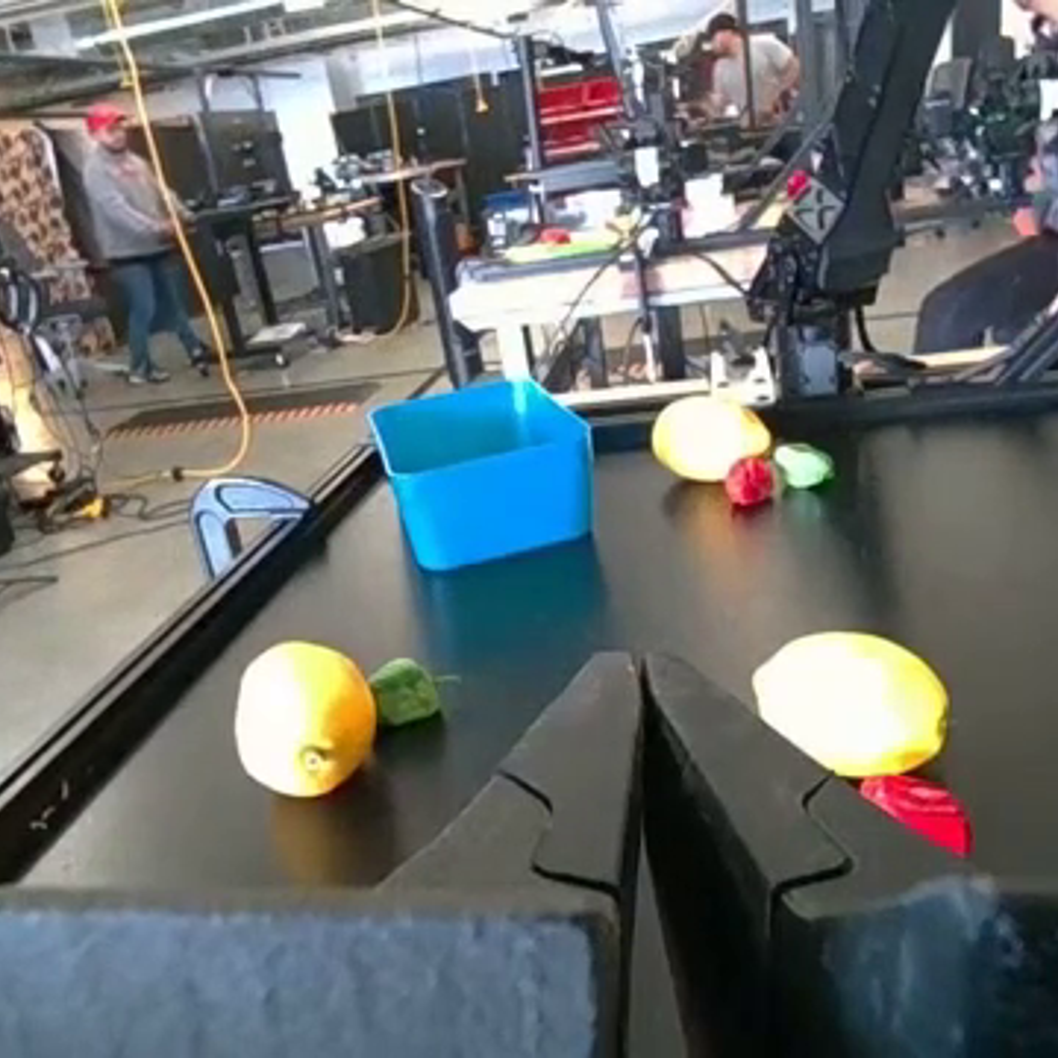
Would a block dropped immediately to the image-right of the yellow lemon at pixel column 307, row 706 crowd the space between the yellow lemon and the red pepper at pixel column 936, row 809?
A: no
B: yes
B: yes

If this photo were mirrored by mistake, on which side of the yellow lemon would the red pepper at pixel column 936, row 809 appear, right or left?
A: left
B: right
A: left

